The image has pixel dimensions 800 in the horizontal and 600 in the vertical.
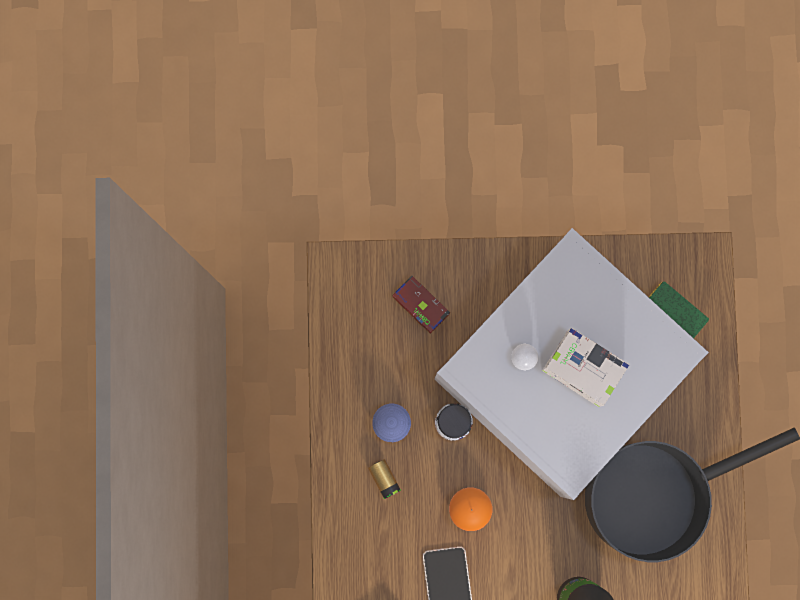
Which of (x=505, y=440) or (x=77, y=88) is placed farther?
(x=77, y=88)

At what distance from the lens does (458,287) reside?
2.61 metres

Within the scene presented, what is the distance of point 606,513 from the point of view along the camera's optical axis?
256.6 cm

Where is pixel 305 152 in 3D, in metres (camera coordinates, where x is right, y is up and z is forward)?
(-0.219, 0.341, 3.426)

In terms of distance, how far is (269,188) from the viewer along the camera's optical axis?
3417mm

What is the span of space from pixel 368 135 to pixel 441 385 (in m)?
1.01

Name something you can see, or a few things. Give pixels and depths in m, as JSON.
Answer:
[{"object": "box", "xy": [585, 367], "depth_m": 2.334}, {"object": "pot", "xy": [660, 497], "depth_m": 2.568}]

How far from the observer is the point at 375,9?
11.356 feet

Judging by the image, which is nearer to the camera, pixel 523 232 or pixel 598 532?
pixel 598 532

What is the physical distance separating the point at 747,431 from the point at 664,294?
0.91 metres

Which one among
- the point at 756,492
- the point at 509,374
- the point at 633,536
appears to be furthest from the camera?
the point at 756,492

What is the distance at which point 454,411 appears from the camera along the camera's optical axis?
2.49 meters

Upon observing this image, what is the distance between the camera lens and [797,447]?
3353mm

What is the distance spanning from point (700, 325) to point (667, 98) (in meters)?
1.02

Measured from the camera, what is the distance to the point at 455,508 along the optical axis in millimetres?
2512

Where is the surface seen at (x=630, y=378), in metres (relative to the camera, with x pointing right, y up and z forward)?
(0.373, -0.127, 2.396)

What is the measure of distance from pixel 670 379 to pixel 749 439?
1039 millimetres

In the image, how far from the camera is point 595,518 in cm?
245.5
